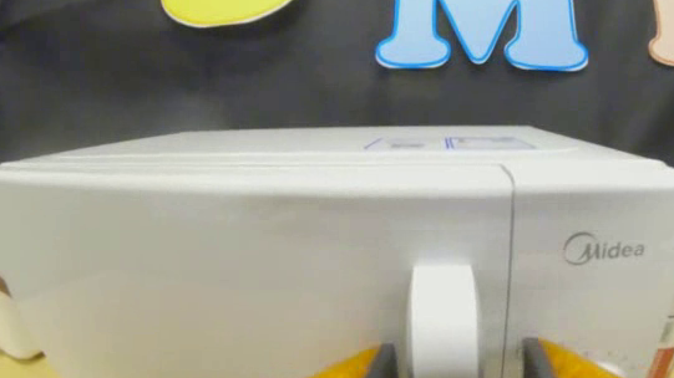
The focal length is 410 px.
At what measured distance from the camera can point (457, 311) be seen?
10.4cm

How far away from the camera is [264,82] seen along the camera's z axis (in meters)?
0.590

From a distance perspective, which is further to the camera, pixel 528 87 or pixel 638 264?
pixel 528 87

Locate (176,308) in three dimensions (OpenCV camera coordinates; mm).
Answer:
(-71, 56, 153)

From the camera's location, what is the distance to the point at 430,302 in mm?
108

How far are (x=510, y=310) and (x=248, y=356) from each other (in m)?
0.104

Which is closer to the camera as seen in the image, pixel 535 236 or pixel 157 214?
pixel 535 236

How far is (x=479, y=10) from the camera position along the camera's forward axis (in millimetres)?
522

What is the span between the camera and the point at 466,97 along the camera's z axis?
543 mm

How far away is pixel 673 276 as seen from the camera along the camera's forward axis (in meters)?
0.103

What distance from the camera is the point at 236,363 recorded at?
151 mm

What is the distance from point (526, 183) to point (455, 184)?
2.2 cm

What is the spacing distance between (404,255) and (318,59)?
20.25 inches

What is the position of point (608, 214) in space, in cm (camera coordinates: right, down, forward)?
(8.4, 1.1, 10.4)

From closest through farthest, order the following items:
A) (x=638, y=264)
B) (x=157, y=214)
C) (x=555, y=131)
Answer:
(x=638, y=264) < (x=157, y=214) < (x=555, y=131)

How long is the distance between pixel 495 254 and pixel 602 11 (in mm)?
631

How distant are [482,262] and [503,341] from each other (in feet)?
0.121

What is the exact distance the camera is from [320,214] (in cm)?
12.8

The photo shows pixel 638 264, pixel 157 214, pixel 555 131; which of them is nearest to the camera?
pixel 638 264

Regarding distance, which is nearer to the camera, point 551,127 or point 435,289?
point 435,289

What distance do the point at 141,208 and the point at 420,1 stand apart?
54.5 cm

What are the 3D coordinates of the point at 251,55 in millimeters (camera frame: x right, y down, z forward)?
(-147, -231, 589)

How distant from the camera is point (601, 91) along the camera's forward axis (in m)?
0.501
